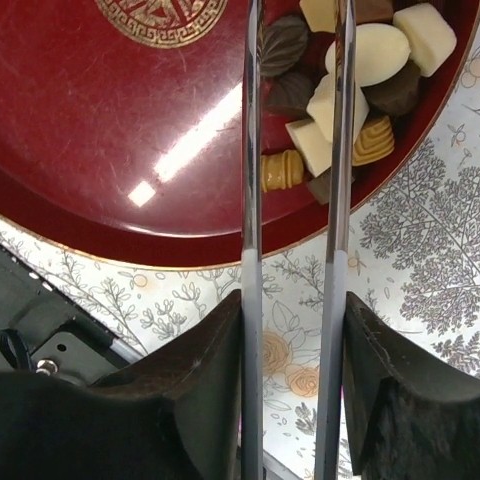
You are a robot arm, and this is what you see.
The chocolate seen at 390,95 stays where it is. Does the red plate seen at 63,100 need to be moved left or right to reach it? Right.
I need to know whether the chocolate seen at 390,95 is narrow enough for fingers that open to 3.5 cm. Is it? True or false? True.
